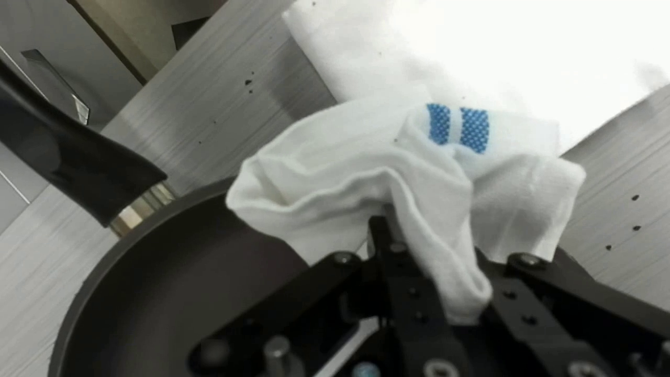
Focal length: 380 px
What distance separates the towel seen at <335, 152> from the camera? (in meters)
Answer:
0.168
Report the depth value at the spot at pixel <163, 149>. (in meters)
Answer:
0.246
I want to know how far the spot at pixel <176, 133> is from the camera. (in meters)
Answer:
0.243
For this photo, is the spot at pixel <477, 288> or the spot at pixel <536, 243> closer to the camera?
Answer:
spot at pixel <477, 288>
Estimate depth: the spot at pixel <225, 124>. (in meters)
Answer:
0.239
What margin of depth does the spot at pixel <630, 28> have over the spot at pixel <470, 356>? (in meters)
Answer:
0.103
How much is the distance from the towel seen at <335, 152> to the spot at pixel <477, 288>? (in meters)
Answer:
0.086
